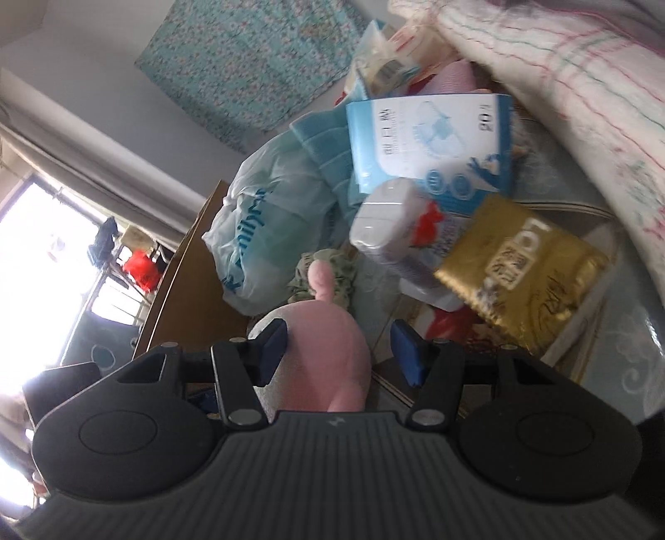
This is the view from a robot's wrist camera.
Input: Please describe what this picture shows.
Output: A dark two-fingered gripper faces a rounded pink and white object amid a clutter that includes a gold packet, a blue and white box, a white-capped container and a pale plastic bag, with patterned fabric nearby and a bright window to the left.
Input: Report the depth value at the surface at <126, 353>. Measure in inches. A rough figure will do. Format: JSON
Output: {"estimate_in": 80}
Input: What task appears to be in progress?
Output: Apparently picking up or tidying household items.
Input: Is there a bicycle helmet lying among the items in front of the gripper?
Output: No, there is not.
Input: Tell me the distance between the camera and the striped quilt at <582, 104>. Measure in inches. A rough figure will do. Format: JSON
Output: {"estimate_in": 4}
